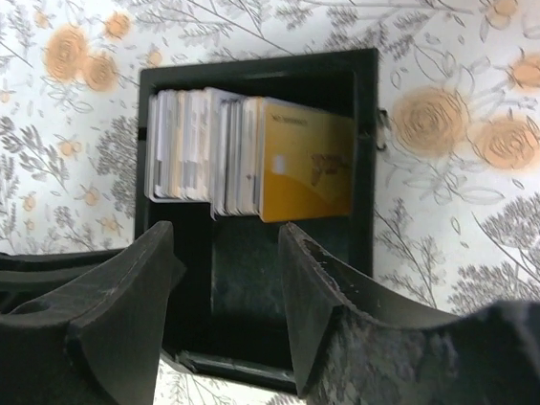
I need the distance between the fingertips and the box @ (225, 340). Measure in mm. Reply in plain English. I'd put it at 130 millimetres.
